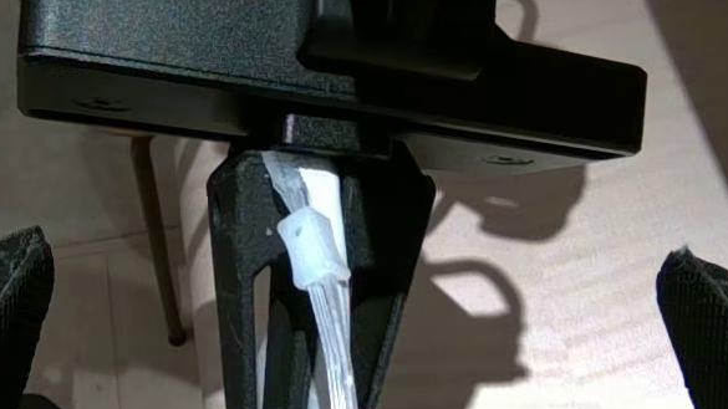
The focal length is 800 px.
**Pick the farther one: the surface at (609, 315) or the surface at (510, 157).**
surface at (609, 315)

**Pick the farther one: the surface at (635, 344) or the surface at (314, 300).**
surface at (635, 344)

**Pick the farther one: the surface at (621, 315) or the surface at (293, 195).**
surface at (621, 315)

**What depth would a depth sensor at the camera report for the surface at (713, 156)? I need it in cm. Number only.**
33.5

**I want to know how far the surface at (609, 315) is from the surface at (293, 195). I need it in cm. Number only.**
19.6

